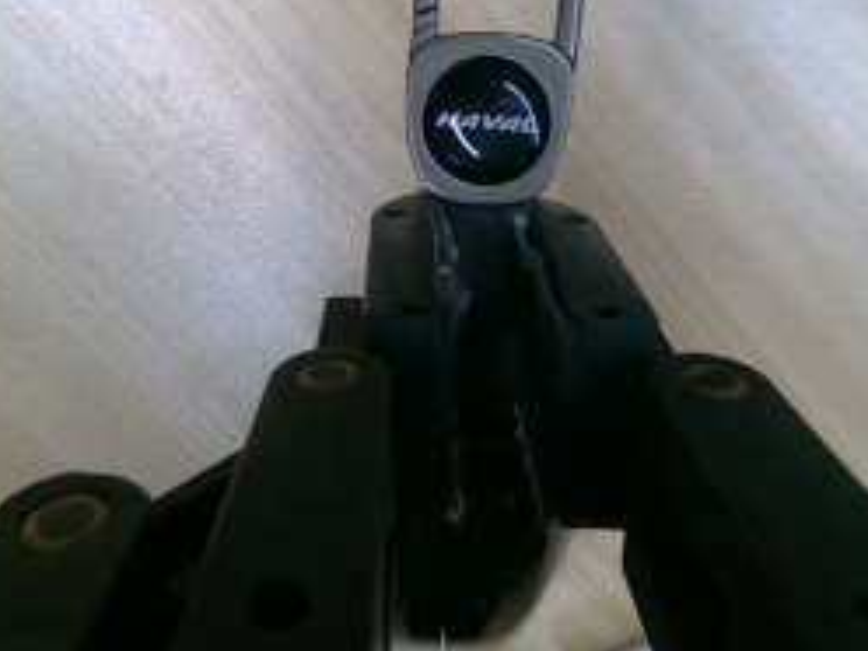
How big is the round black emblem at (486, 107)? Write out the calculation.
Physical size ≈ 1.5 cm
Edges: (486, 57), (486, 183)
Size in the image = 183 − 57 = 126 px
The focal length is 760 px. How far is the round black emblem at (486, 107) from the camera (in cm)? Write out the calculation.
Distance = focal length × physical size / size in the image = 760 × 1.5 / 126 = 9.0 cm
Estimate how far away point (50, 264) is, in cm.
15.0
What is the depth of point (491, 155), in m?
0.09
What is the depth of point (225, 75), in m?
0.14
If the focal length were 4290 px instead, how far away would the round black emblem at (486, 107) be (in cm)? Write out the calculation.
Distance = focal length × physical size / size in the image = 4290 × 1.5 / 126 = 51.1 cm
